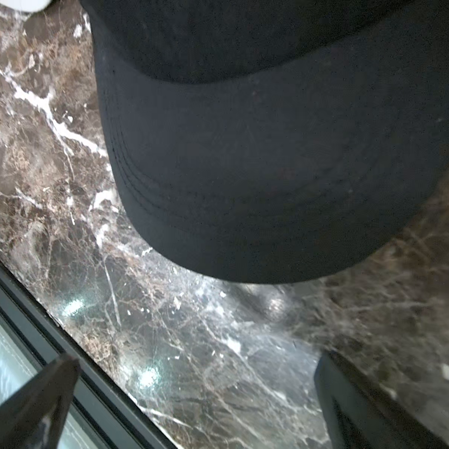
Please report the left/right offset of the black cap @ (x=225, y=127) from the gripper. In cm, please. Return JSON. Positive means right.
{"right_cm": 1.2}
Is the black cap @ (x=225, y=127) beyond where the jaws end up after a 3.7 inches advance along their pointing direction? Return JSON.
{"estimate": false}
